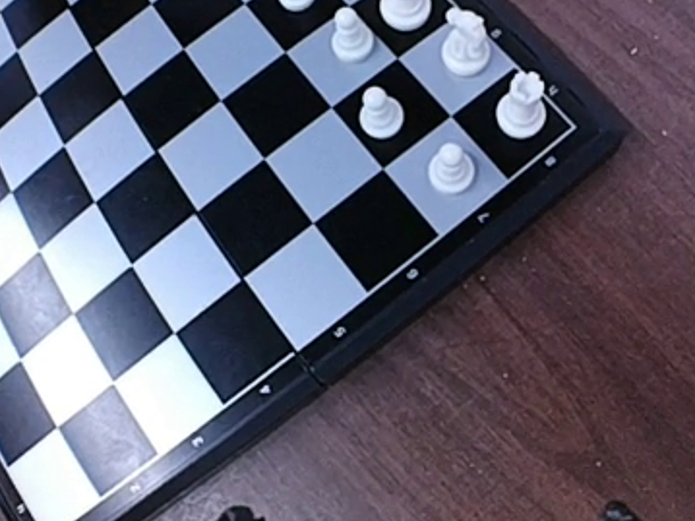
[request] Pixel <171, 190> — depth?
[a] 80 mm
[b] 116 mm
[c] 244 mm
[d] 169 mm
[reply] c
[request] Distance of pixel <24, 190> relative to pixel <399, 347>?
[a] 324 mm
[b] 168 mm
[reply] b
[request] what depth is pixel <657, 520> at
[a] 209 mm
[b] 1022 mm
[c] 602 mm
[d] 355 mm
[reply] a
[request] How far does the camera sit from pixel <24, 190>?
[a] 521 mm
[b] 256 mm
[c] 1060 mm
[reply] b
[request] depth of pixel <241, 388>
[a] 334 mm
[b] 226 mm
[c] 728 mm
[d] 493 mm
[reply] b
